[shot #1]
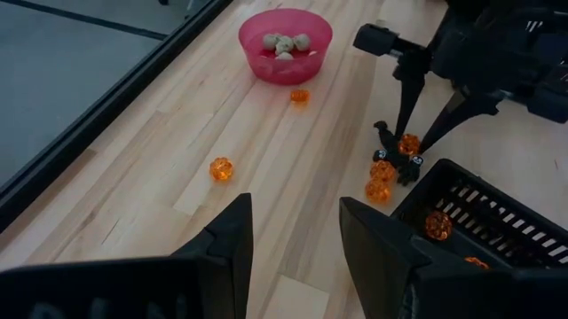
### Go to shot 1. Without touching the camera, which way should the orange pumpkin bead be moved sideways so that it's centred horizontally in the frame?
Left.

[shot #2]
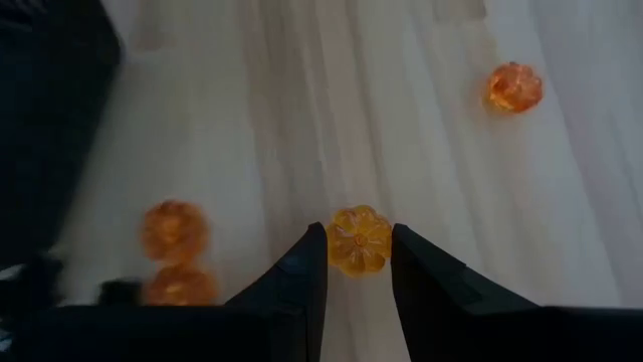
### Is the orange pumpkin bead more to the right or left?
Left.

